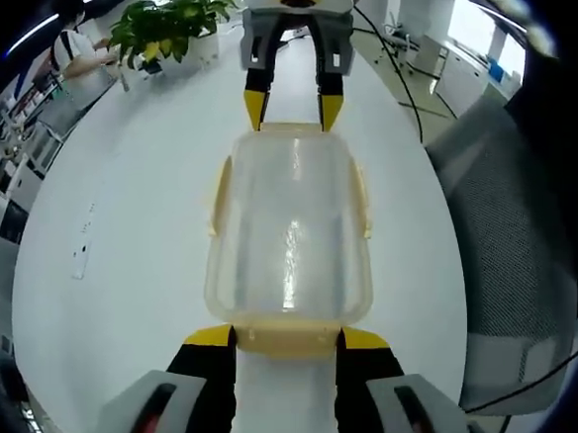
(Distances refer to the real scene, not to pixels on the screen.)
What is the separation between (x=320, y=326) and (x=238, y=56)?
28.78 inches

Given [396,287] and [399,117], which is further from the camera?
[399,117]

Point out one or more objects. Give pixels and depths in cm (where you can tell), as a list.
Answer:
- white table [144, 234]: 23.8 cm
- potted plant [167, 27]
- clear plastic food container [289, 234]
- grey mesh chair [509, 243]

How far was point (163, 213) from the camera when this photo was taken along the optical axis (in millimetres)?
252

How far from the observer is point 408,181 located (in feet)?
0.882

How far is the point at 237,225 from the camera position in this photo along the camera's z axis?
187mm

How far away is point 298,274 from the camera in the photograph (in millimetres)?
169

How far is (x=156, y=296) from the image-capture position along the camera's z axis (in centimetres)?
20.0

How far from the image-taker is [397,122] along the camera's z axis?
0.337 meters

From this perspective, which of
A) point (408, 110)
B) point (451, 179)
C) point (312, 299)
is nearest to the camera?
point (312, 299)

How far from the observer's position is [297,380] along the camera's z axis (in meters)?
0.160

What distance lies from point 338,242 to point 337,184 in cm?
6.1

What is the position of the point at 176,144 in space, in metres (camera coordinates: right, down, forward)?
(-0.195, -0.129, 0.315)

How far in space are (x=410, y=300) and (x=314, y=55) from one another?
0.659 meters

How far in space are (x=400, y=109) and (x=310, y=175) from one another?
1.079ft

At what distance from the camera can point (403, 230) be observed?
0.233 meters

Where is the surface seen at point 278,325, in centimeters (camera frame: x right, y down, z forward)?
(-0.6, 5.9, 10.2)

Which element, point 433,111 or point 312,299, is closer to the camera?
point 312,299
